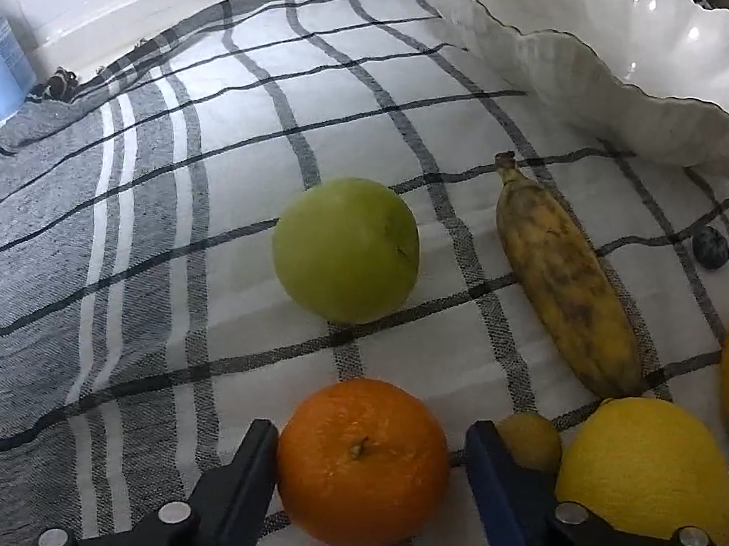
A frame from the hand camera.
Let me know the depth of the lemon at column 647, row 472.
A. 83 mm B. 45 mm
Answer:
A.
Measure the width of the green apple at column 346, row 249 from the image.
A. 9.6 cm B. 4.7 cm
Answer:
B.
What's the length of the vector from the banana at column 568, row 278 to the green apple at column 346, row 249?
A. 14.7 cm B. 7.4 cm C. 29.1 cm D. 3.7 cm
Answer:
B.
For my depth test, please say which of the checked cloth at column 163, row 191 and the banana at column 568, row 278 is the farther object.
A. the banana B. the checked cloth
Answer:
B.
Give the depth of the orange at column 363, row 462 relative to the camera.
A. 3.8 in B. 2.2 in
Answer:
A.
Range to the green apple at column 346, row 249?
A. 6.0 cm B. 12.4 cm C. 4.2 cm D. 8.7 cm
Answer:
B.
